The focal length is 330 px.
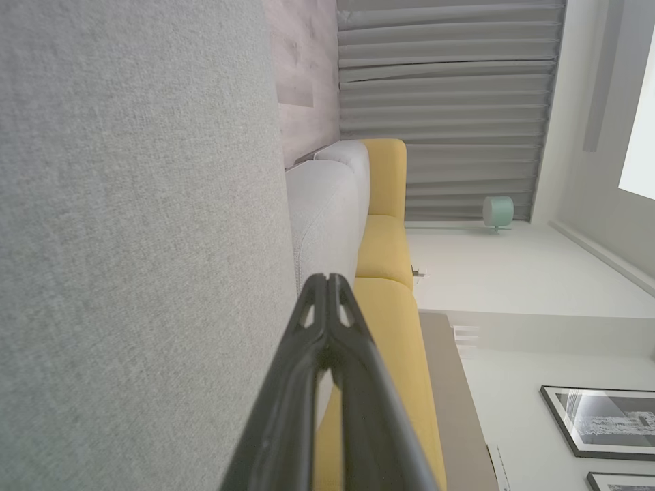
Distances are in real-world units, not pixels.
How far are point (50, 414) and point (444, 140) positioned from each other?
3.609 meters

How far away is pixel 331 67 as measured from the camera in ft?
9.082

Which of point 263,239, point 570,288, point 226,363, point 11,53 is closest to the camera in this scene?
point 11,53

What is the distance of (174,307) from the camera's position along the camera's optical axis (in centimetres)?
17.5

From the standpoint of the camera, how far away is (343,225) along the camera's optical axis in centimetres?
102.4

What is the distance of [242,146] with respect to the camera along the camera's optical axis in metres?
0.263

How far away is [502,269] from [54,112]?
2.708 meters

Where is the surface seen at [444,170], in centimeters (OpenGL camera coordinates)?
(119.2, 76.7, -341.1)

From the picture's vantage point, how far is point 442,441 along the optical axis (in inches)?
45.36

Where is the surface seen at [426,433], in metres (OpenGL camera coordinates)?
(0.275, -0.521, -0.886)

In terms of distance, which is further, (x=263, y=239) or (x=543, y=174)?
(x=543, y=174)

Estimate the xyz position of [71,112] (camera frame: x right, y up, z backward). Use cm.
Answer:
(-9.4, 4.9, -12.0)

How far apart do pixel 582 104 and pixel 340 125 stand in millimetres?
2210

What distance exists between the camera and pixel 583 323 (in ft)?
5.979

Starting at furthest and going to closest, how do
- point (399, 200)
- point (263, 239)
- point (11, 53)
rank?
point (399, 200), point (263, 239), point (11, 53)

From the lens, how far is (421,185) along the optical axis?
3502 mm

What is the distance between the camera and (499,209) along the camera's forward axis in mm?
2959

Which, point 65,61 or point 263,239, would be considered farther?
point 263,239

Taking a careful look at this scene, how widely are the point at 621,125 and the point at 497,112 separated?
0.984m

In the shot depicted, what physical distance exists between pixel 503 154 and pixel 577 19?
119.5 cm

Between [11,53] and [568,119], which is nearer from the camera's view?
[11,53]

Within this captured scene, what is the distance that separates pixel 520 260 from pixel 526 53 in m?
1.890

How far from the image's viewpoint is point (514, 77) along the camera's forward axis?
3.029 meters
